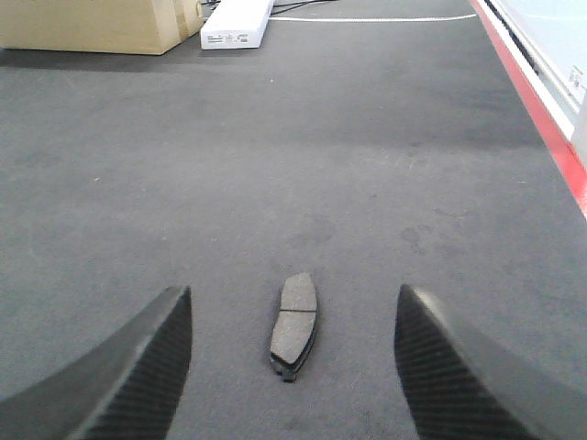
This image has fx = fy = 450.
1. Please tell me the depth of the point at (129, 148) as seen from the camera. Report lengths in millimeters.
Maybe 699 mm.
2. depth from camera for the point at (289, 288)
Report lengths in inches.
Its depth is about 17.0 in.
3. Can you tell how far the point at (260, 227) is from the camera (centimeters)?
That's 52.3 cm.
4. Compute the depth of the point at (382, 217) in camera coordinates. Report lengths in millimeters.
It's 529 mm away.
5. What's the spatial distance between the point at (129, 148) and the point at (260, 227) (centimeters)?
Approximately 29.9 cm.
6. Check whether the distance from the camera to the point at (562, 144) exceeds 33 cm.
yes
